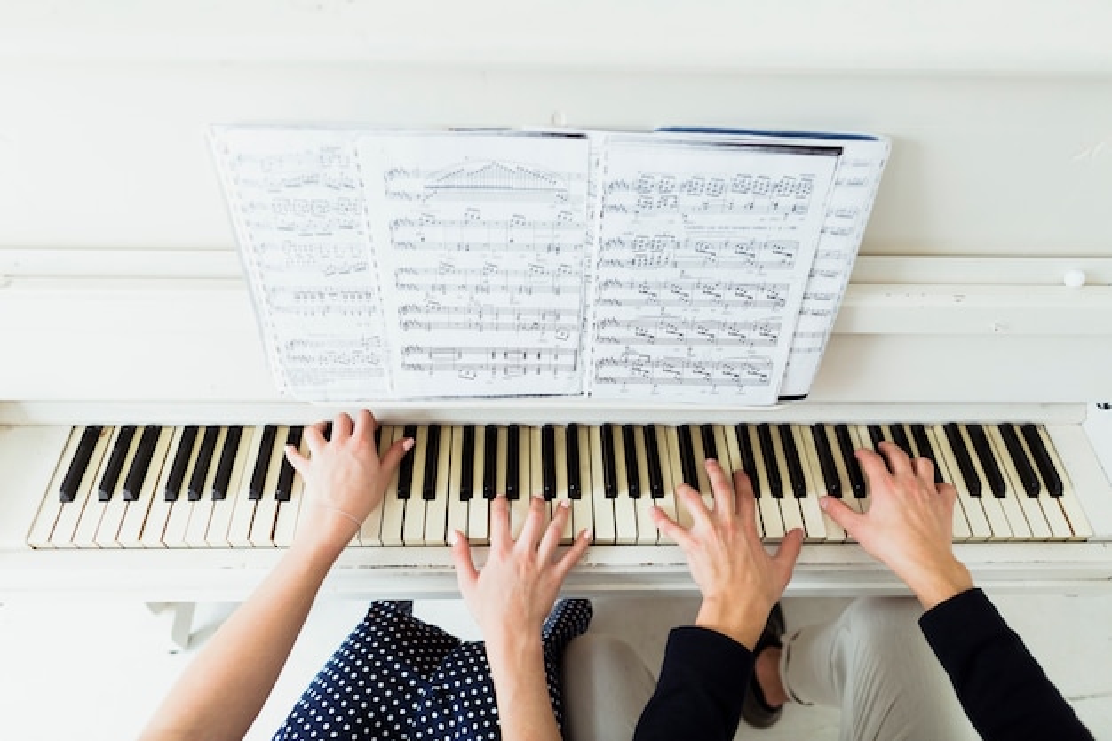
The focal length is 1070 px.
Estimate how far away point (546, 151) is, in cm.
96.8
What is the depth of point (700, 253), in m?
1.046
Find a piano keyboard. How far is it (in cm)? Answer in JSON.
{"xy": [524, 468], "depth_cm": 126.5}
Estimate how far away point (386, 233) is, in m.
1.021
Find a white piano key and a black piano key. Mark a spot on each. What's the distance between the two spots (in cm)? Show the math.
White piano key: pixel (146, 493), depth: about 123.1 cm
Black piano key: pixel (79, 462), depth: about 122.9 cm
Difference in the image plane: about 8.5 cm
Depth difference = 123.1 - 122.9 = 0.2 cm
Straight-line distance = sqrt(difference in the image plane^2 + depth difference^2) = sqrt(8.5^2 + 0.2^2) = 8.5 cm
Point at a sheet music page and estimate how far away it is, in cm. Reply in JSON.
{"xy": [308, 258], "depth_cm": 103.7}
